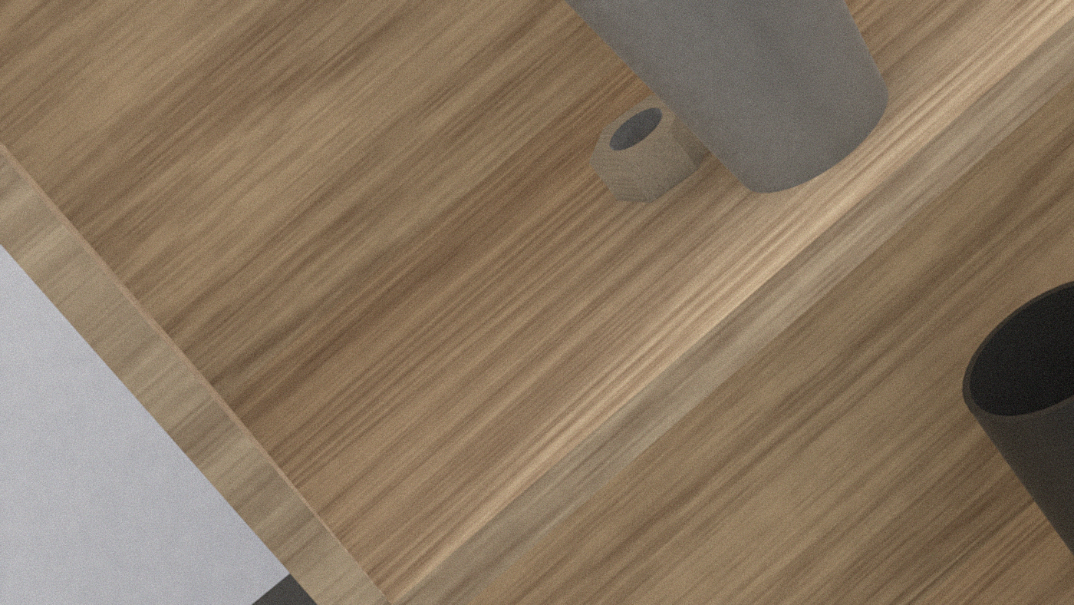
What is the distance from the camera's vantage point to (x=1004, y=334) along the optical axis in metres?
1.07

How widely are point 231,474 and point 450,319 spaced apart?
16.3 cm

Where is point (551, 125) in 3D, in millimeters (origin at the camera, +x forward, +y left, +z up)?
(1048, -5, 62)

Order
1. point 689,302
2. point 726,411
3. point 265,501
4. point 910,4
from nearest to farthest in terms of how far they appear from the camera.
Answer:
1. point 265,501
2. point 689,302
3. point 910,4
4. point 726,411

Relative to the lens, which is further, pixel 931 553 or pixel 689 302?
pixel 931 553

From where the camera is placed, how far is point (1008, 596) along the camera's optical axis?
1129 millimetres

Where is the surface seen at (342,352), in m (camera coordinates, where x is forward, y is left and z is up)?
(1.009, 0.065, -0.017)

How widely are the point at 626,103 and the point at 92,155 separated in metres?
0.18

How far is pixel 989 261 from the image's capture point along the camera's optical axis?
1127mm

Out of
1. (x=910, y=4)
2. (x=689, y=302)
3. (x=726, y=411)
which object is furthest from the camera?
(x=726, y=411)

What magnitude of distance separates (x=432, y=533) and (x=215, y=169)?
193mm

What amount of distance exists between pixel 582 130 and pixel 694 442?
0.14 meters

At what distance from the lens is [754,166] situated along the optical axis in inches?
35.65

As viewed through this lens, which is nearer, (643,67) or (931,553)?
(643,67)

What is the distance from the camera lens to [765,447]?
1116mm

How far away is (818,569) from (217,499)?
2.19 metres

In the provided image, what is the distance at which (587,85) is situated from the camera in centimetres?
105.2

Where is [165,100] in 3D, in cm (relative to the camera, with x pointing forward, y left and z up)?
(100.2, 12.4, 6.7)

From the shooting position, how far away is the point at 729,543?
112.2cm

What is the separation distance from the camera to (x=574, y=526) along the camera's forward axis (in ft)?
3.60

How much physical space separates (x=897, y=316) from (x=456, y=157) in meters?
0.19

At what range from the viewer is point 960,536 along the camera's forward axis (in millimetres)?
1156
